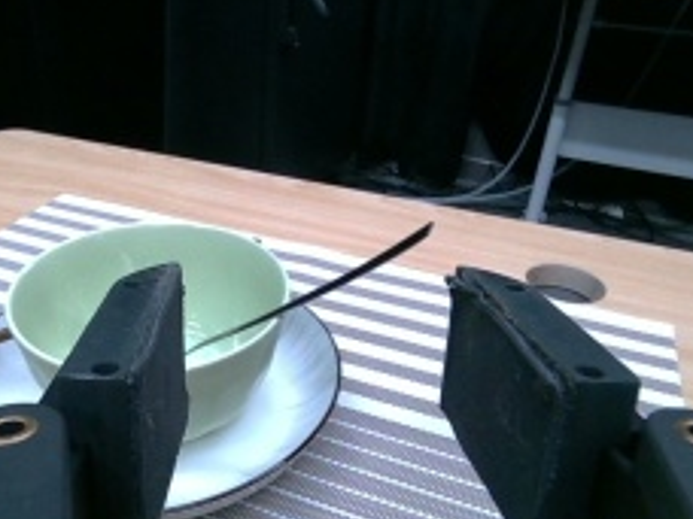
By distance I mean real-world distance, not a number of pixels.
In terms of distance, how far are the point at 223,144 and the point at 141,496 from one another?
5.343 ft

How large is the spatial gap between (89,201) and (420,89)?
1.72 m

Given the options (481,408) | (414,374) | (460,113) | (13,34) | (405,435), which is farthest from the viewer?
(460,113)

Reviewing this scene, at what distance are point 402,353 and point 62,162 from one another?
38.5 centimetres

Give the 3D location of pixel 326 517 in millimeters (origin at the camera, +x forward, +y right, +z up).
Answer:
(268, -8, -107)

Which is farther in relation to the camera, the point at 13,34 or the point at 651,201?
the point at 651,201

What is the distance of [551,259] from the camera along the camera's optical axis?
48.2 cm

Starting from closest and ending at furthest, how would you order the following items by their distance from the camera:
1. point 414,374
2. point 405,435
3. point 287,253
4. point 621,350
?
point 405,435
point 414,374
point 621,350
point 287,253

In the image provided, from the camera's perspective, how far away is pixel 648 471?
6.9 centimetres

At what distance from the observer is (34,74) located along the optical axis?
1370 millimetres

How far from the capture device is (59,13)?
53.93 inches

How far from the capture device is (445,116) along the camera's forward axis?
2.09m

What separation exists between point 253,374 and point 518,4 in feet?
6.19

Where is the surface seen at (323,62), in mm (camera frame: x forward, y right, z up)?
(1790, -67, 522)

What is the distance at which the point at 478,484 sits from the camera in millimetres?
292

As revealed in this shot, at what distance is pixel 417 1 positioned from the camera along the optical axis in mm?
2016

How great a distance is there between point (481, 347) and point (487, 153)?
7.018 feet

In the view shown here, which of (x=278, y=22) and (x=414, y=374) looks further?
(x=278, y=22)

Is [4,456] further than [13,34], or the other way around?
[13,34]

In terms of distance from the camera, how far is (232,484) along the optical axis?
260mm

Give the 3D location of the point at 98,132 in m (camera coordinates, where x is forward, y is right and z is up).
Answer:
(1.512, -0.584, 0.301)

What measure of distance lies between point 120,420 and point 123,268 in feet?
0.89

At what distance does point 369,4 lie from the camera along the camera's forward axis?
1979mm
